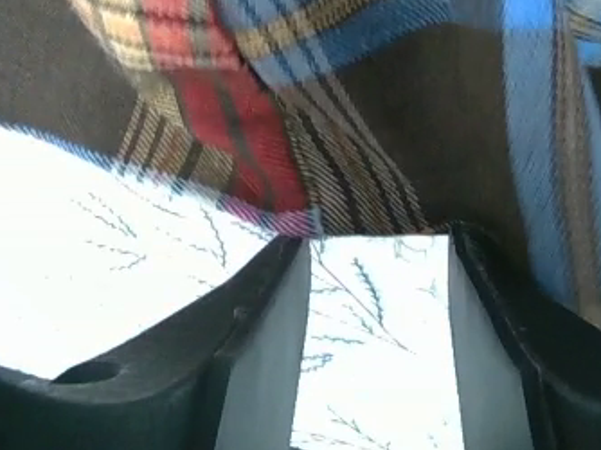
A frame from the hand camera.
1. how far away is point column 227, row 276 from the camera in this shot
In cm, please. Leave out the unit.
22.2
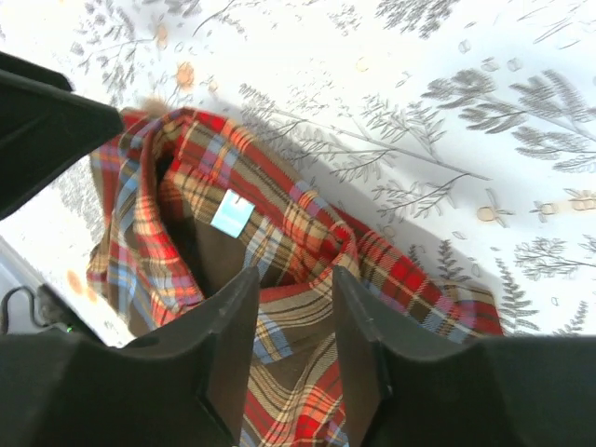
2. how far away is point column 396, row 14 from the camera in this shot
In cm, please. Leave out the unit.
18.9
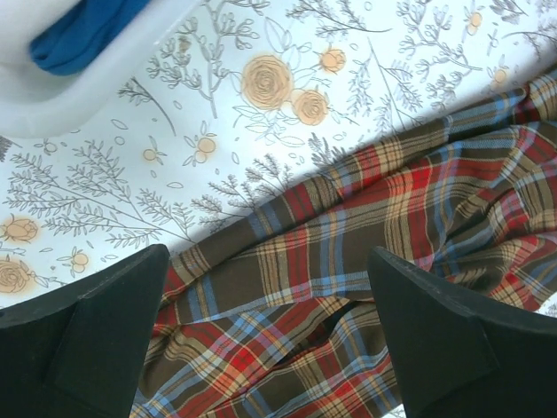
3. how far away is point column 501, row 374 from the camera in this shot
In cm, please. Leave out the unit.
6.5
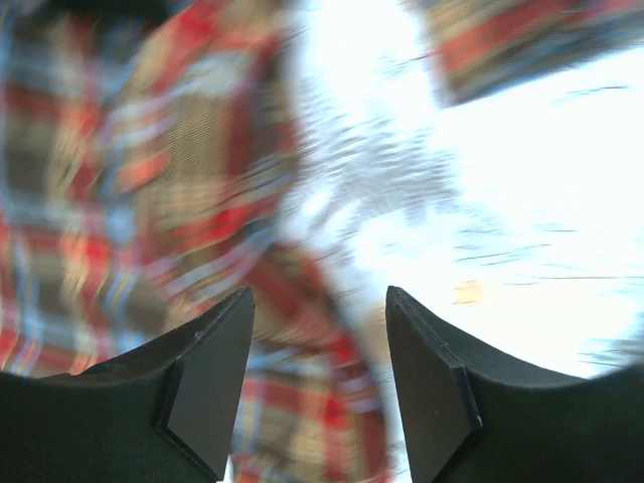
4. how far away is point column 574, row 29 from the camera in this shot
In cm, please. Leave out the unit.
20.0
